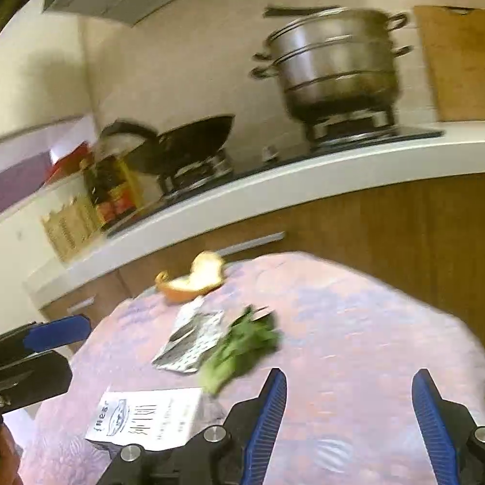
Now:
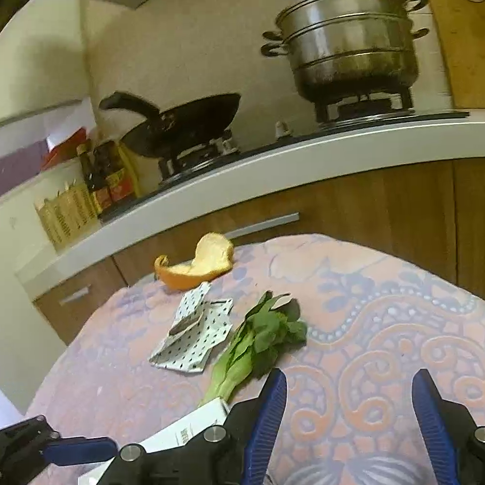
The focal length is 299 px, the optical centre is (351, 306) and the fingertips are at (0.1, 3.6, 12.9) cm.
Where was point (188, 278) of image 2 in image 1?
[185, 292]
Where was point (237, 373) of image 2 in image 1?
[222, 373]
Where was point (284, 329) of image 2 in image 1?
[258, 337]
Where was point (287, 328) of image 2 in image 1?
[262, 336]
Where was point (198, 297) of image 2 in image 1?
[194, 309]
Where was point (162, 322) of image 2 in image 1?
[163, 330]
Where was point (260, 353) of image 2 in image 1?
[238, 356]
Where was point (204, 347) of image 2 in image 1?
[198, 351]
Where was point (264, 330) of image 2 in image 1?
[242, 337]
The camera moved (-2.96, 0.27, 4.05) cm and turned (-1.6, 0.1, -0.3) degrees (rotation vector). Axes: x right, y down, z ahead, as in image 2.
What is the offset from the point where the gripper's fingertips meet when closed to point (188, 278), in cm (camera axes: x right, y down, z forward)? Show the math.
In image 1: (185, 292)
Lens distortion: too large to triangulate
Estimated depth ≈ 29.3 cm
Right of the camera ≈ -17.9 cm
Down from the camera ≈ -3.1 cm
From the fingertips = (right, down, depth) - fingertips = (-17.9, -3.1, 29.3) - (0.1, 3.6, 12.9) = (-18.0, -6.7, 16.4) cm
If I closed now, would that point be between the fingertips? no
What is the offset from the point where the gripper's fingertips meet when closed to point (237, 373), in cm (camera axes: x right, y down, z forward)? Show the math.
In image 1: (222, 373)
Lens distortion: too large to triangulate
Estimated depth ≈ 19.0 cm
Right of the camera ≈ -7.8 cm
Down from the camera ≈ 4.6 cm
From the fingertips = (right, down, depth) - fingertips = (-7.8, 4.6, 19.0) - (0.1, 3.6, 12.9) = (-7.9, 1.0, 6.1) cm
If I closed now, would that point be between the fingertips? no
